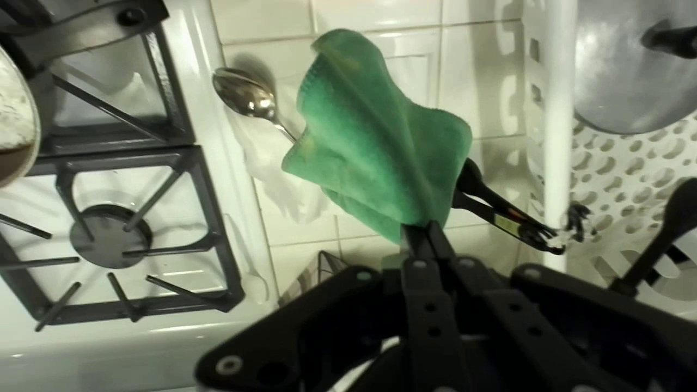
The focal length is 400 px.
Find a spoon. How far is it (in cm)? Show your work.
Location: (245, 94)
Edge pixels: (250, 116), (266, 85)
Apparent size = √((266 - 250)² + (116 - 85)²) = 35 px
Real size ≈ 3.2 cm
Distance from the camera = focal length × real size / apparent size = 400 × 3.2 / 35 = 36.6 cm
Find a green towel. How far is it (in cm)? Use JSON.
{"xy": [381, 148], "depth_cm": 15.9}
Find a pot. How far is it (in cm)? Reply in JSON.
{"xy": [40, 42], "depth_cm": 26.8}
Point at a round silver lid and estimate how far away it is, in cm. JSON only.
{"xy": [635, 93], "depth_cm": 33.6}
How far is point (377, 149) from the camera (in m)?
0.159
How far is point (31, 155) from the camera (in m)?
0.312
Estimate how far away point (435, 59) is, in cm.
37.0
